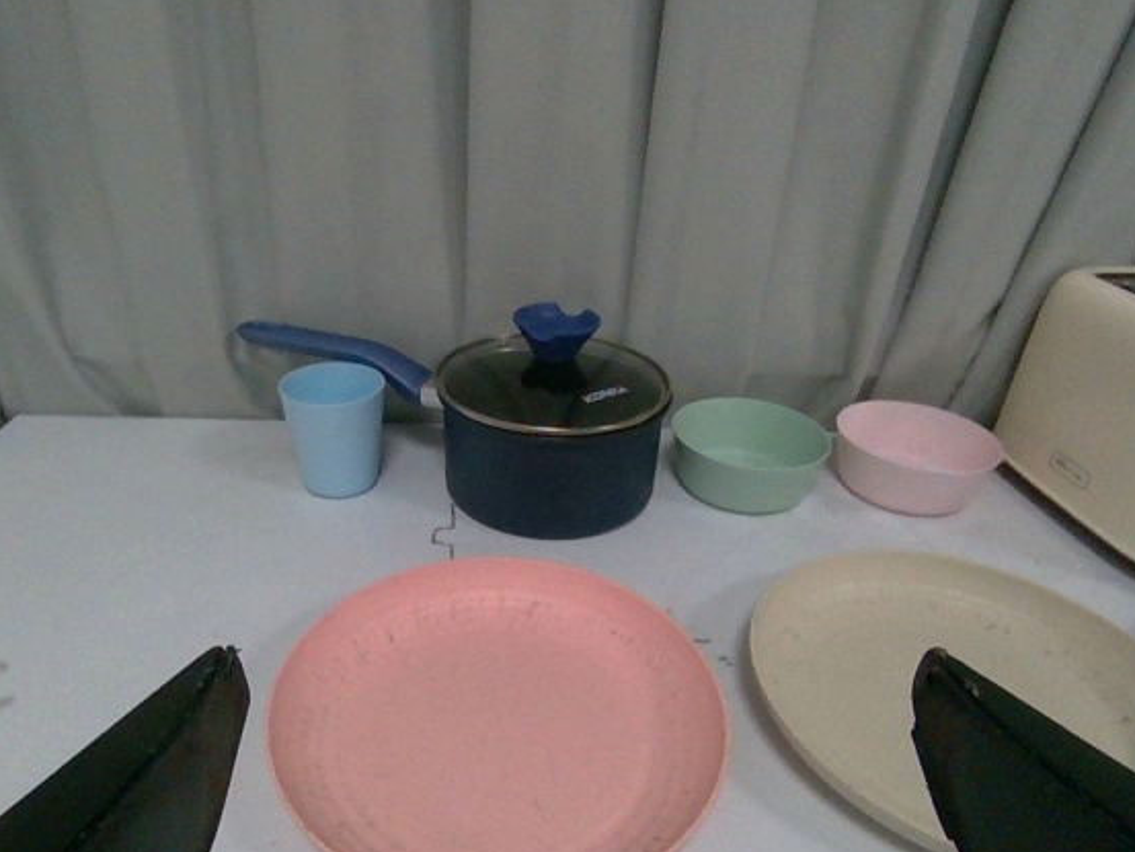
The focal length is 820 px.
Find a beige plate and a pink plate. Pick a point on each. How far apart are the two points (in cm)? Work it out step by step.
Beige plate: at (869, 666), depth ≈ 46.0 cm
Pink plate: at (499, 723), depth ≈ 43.0 cm
Gap across the image ≈ 21.0 cm
Depth gap = 46.0 - 43.0 = 3.0 cm
Distance = √(gap across the image² + depth gap²) = √(21.0² + 3.0²) = 21.2 cm
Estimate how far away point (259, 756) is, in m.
0.412
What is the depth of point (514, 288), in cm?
64.1
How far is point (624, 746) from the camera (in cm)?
41.7
